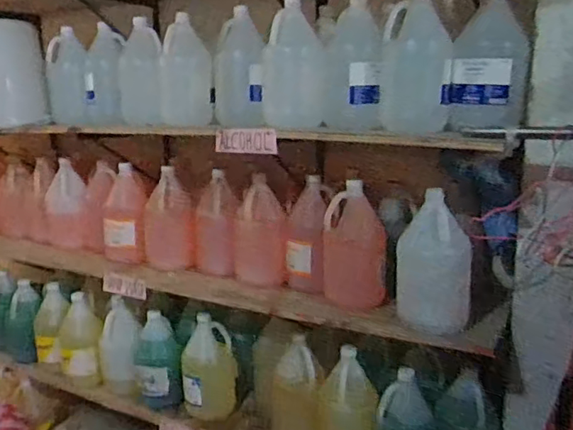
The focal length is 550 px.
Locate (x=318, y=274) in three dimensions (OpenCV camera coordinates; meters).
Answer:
(0.084, 0.154, 1.441)

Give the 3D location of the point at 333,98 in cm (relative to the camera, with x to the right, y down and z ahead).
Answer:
(11.3, -27.8, 132.1)

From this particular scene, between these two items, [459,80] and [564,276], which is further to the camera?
[459,80]

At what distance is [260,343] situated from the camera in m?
1.644

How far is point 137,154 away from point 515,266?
1.136 m

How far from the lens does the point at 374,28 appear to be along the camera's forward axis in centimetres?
125.3

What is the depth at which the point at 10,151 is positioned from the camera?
2.217m

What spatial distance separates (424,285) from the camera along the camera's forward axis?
4.163 feet

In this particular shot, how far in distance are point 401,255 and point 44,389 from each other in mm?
1571

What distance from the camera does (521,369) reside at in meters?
1.263

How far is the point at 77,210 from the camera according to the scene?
1.920 m

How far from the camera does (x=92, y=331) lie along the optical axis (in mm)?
1878

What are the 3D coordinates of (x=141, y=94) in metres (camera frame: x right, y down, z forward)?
(-0.441, -0.365, 1.683)

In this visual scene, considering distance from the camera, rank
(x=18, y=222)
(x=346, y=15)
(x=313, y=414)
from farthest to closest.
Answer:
1. (x=18, y=222)
2. (x=313, y=414)
3. (x=346, y=15)

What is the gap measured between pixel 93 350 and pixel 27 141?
897mm

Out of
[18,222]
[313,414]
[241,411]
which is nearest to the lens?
[313,414]

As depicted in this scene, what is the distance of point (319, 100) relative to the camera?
1336mm

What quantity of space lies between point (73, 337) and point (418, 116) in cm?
136.4

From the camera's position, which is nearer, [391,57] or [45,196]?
[391,57]

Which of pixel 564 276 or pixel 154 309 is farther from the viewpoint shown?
pixel 154 309

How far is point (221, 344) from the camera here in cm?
167.8

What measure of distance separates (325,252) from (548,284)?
54.0 cm

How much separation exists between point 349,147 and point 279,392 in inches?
29.33
